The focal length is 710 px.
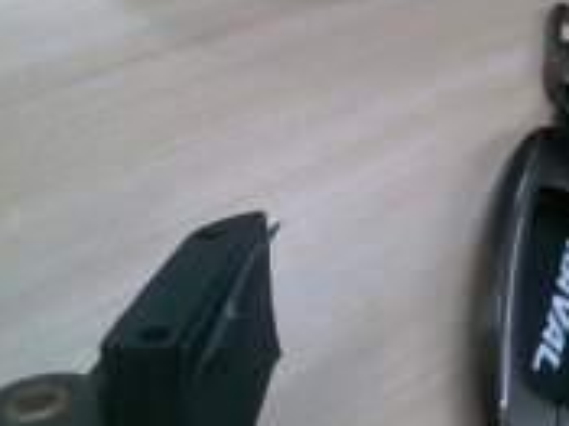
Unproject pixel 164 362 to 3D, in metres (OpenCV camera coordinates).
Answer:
(-0.011, 0.015, 0.072)

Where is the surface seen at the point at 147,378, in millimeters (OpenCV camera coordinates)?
(-13, 16, 73)

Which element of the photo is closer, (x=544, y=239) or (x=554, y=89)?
(x=544, y=239)

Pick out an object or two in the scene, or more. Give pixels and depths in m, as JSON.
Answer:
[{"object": "dark glossy car key fob", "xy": [564, 300], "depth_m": 0.152}]

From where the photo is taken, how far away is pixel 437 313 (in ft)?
0.533

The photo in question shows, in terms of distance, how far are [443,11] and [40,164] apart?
0.409 feet

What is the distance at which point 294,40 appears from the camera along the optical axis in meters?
0.197

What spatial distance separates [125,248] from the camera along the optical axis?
15.8cm

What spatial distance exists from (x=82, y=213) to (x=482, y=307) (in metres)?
0.090

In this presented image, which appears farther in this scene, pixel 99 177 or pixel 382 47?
pixel 382 47

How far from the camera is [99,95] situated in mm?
176

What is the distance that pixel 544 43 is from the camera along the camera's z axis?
0.709ft

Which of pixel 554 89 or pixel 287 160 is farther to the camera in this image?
pixel 554 89

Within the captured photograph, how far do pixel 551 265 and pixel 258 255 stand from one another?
0.089 metres

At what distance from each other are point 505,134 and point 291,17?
0.226 ft

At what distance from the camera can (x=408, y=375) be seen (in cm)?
15.4

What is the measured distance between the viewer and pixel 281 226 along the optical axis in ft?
0.549

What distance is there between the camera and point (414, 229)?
0.173 meters
